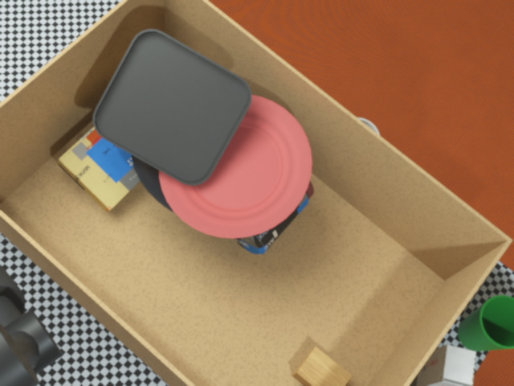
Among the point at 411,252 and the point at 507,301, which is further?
the point at 411,252

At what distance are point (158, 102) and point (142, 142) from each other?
0.194ft

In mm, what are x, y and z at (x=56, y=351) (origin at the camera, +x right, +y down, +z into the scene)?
(-200, 158, 681)

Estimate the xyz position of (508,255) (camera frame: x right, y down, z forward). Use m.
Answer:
(0.720, 0.178, 1.947)

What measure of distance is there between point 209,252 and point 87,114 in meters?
0.288

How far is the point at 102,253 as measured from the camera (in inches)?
40.18

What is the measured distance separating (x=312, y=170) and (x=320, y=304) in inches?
8.46

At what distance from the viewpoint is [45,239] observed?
3.342 feet

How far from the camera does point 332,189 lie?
43.24 inches

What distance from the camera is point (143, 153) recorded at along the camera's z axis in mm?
933

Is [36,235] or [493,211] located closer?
[36,235]

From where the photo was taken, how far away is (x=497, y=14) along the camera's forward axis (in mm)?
2252

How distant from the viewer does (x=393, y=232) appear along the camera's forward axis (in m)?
1.062

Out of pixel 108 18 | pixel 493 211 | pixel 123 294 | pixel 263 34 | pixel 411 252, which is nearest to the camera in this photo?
pixel 108 18

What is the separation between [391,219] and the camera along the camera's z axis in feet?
3.401

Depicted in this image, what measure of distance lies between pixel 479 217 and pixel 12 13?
825 mm

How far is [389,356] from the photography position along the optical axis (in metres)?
1.011

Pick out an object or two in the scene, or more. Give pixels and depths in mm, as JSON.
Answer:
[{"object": "plate", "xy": [248, 177], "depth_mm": 942}, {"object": "cup", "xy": [493, 324], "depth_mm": 1030}]
